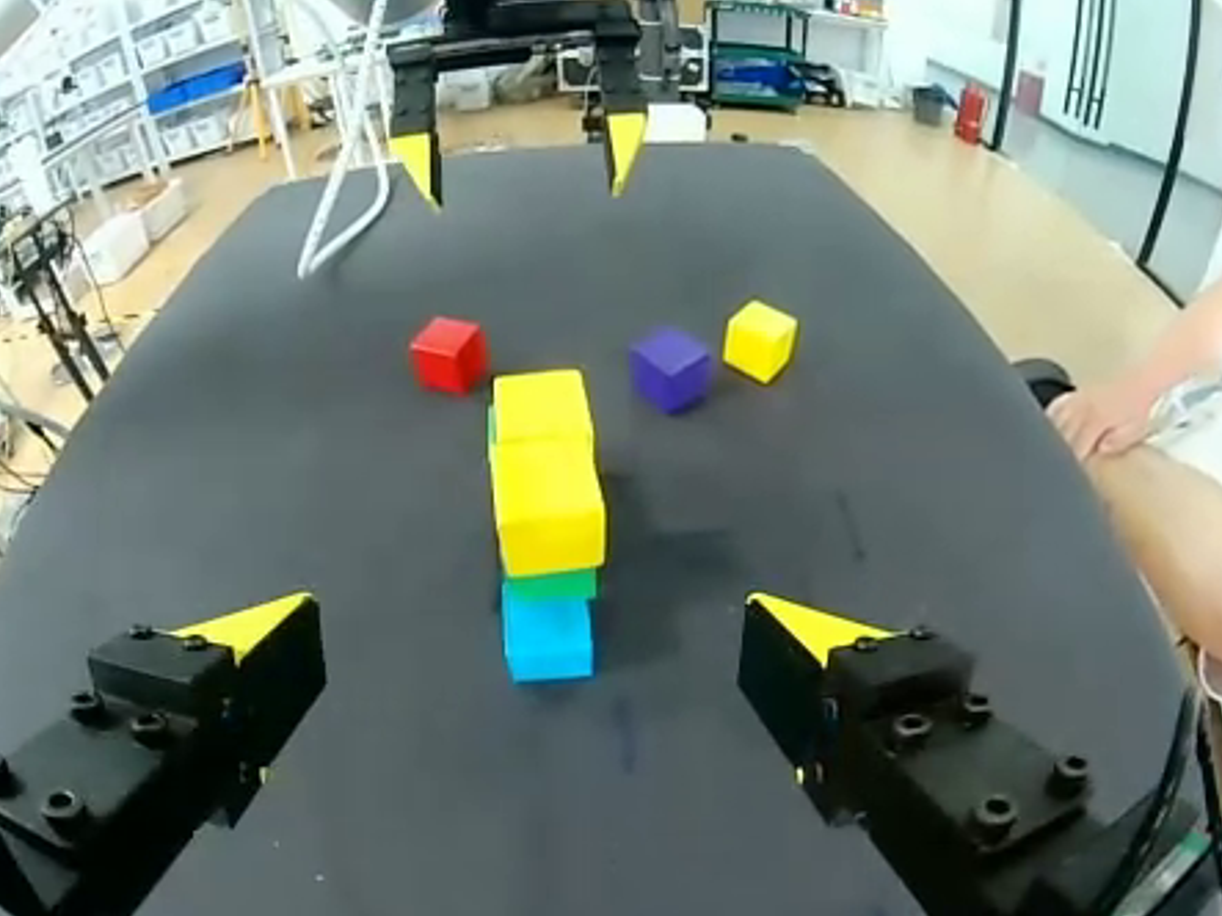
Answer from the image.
- Is the breadth of the red cube @ (453, 349) smaller than 2.5 inches? Reply YES or NO.
- YES.
- I need the width of the purple cube @ (674, 365). (Unit: inches)
- Roughly 1.7 inches.
